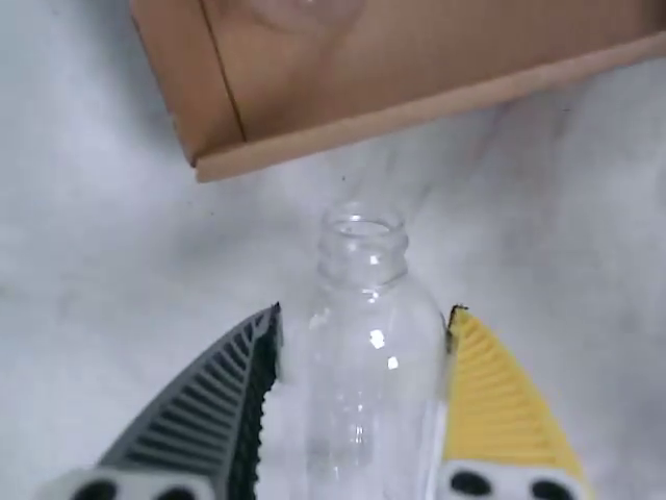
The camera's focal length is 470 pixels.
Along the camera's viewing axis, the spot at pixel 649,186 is 14.9 centimeters out.
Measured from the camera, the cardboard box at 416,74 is 14.1 centimeters away.
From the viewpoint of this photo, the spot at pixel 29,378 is 17.2 centimeters away.
